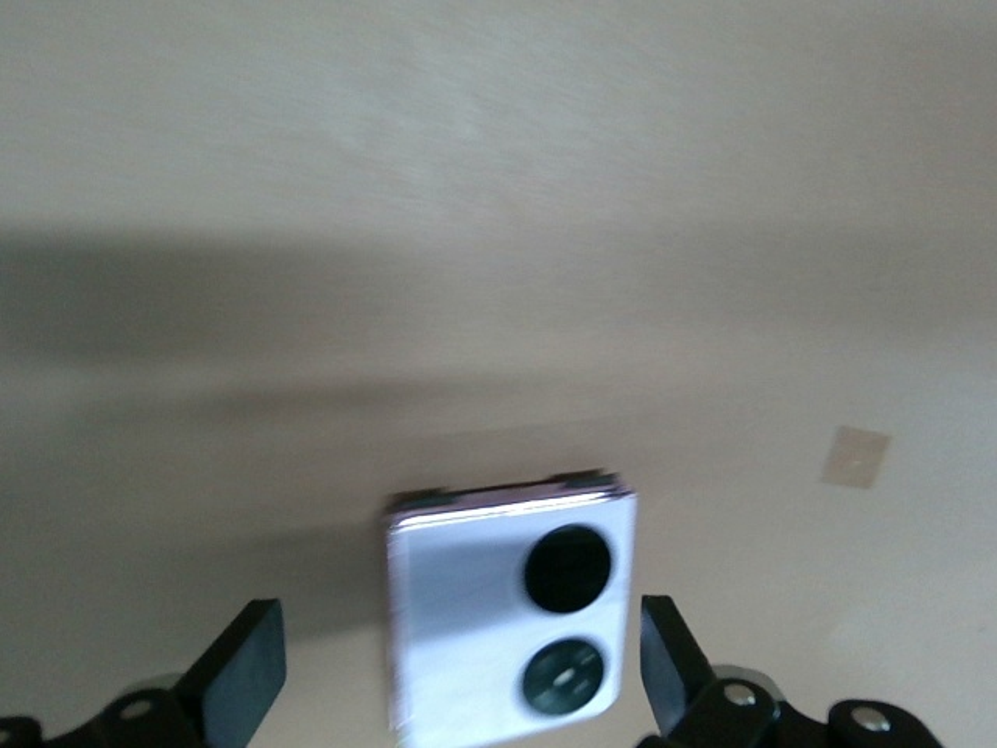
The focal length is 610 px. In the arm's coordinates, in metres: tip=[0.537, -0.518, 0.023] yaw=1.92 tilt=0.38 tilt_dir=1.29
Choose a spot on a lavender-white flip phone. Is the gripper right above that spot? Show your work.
Lavender-white flip phone: at (514, 616)
Where the gripper would land: (451, 575)
Error right in the image: about 0.019 m
Error up in the image: about -0.020 m
Image right, in the arm's axes = (cos(yaw), sin(yaw)) = (cos(1.92), sin(1.92)) = (-0.342, 0.940)
Image up, in the arm's axes = (-sin(yaw), cos(yaw)) = (-0.940, -0.342)
Move = error right * image right + error up * image up = 0.019 * (-0.342, 0.940) + (-0.020) * (-0.940, -0.342) = (0.012, 0.025) m
New position = tip + move = (0.537, -0.518) + (0.012, 0.025) = (0.549, -0.493) m
Length of the move = sqrt(0.012^2 + 0.025^2) = 0.028 m
Lined up (within 0.02 m)? 0.028 >= 0.02, so no
